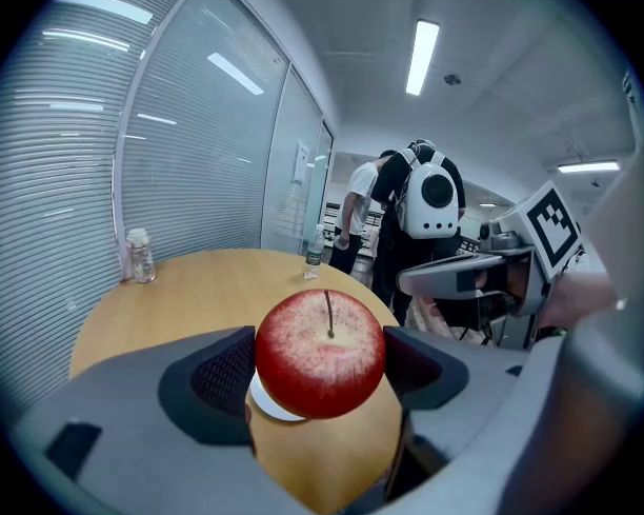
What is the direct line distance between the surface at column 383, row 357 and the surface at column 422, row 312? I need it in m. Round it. 2.3
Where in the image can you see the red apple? column 320, row 354
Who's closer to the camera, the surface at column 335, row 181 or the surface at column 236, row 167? surface at column 236, row 167
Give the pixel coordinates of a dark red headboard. not found
